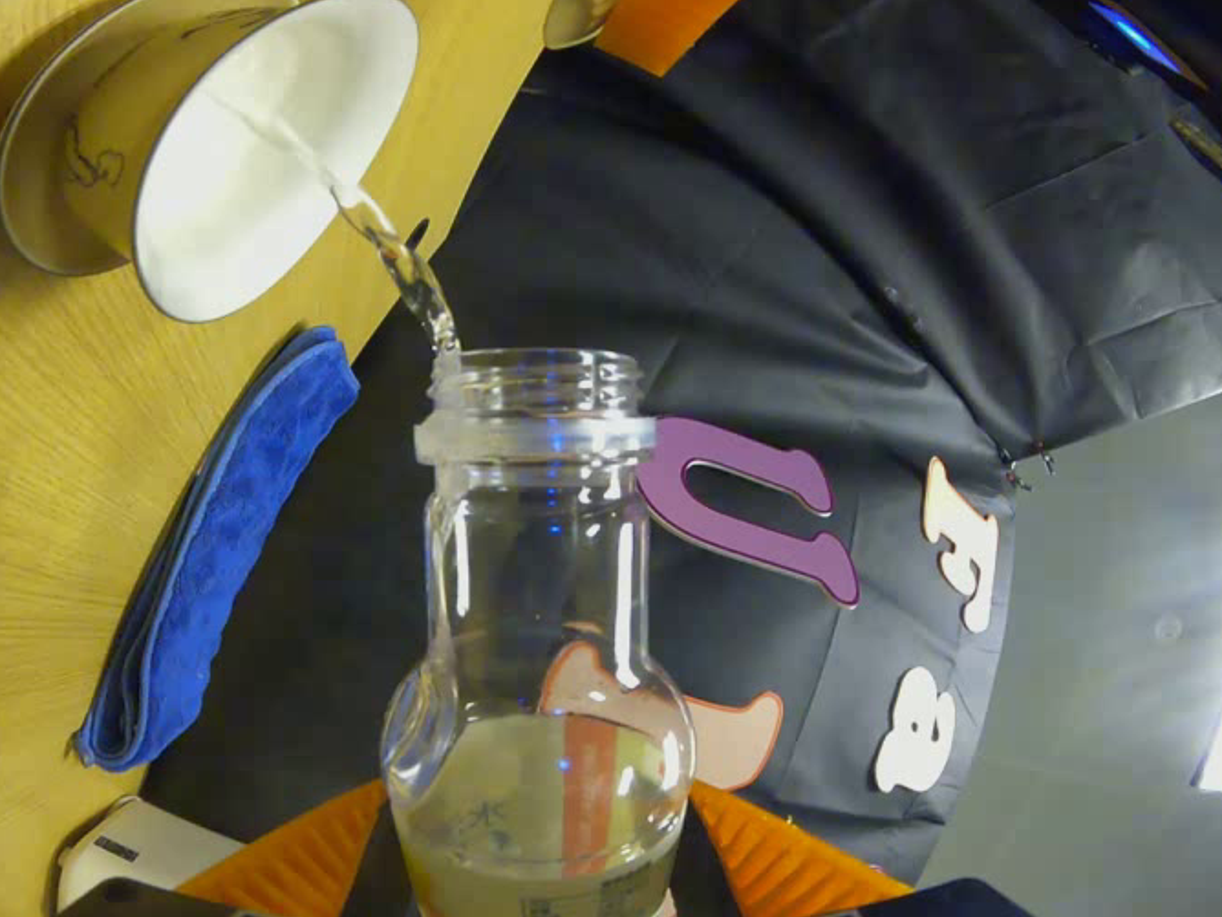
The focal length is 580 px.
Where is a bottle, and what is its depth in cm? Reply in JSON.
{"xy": [535, 720], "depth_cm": 9.4}
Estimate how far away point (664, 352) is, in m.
0.789
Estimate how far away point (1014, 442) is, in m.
1.145
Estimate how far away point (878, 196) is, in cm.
66.0
